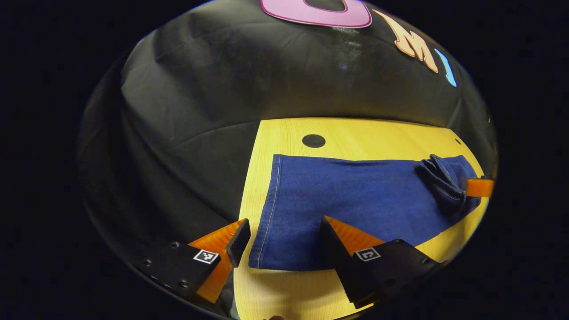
Going straight from the surface at (218,91) to the jeans @ (351,200) covers 43 centimeters.
Looking through the camera, the jeans @ (351,200) is about 19 centimeters away.
Of the surface at (358,114) and the surface at (323,209), the camera is farther from the surface at (358,114).
A string stretched from the surface at (323,209) to the surface at (361,150) would measure 18 centimeters.
